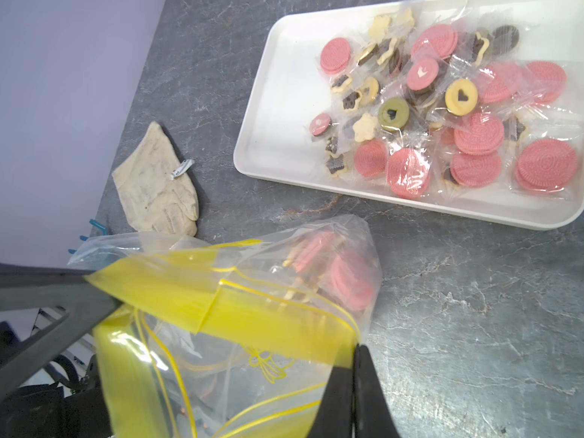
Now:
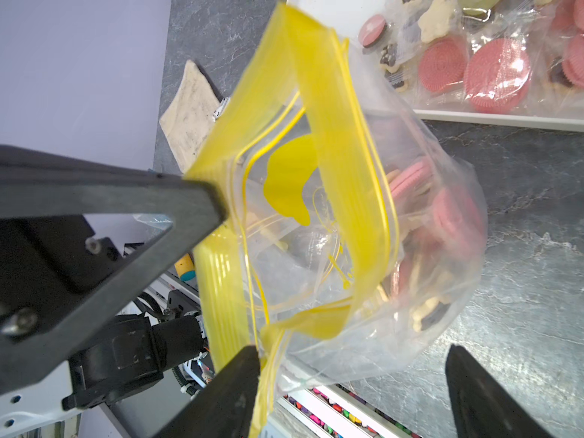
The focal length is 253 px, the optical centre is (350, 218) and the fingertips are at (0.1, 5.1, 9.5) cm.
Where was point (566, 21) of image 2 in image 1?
[451, 141]
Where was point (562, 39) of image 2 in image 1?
[447, 153]
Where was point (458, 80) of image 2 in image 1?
[382, 171]
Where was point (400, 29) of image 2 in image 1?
[341, 128]
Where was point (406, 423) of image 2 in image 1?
out of view
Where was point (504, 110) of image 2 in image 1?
[414, 197]
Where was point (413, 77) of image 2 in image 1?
[350, 164]
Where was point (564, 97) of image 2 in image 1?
[452, 191]
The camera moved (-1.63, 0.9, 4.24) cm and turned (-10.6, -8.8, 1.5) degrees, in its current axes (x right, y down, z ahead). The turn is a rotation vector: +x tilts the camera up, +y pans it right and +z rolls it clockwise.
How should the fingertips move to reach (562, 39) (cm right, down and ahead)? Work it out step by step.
Same point in image 1: (447, 153)
Lens distortion: small
Corrected for the turn = (447, 153) rotated by (10.6, 8.8, -1.5) degrees = (501, 89)
Parallax in x = 501 − 562 = -61 px
Pixels from centre = 501 − 350 = 151 px
Depth = (focal length × move right − pixels from centre × move ahead) ÷ parallax = (253 × (-1.63) − 151 × 4.24) ÷ (-61) = (-412.39 − 640.24) ÷ (-61) = -1052.63 ÷ (-61) = 17.3 cm
Right of the camera ≈ 14.6 cm
Down from the camera ≈ -11.5 cm
Offset = (right, down, depth) − fingertips = (14.6, -11.5, 17.3) − (0.1, 5.1, 9.5) = (14.5, -16.6, 7.8) cm
Between the fingers? no
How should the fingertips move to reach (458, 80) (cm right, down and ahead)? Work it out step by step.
Same point in image 1: (382, 171)
Lens distortion: small, but non-square pixels can throw off triangulation
Estimated depth ≈ 21.2 cm
Right of the camera ≈ 9.1 cm
Down from the camera ≈ -10.8 cm
Offset = (right, down, depth) − fingertips = (9.1, -10.8, 21.2) − (0.1, 5.1, 9.5) = (9.0, -15.9, 11.7) cm
Between the fingers? no
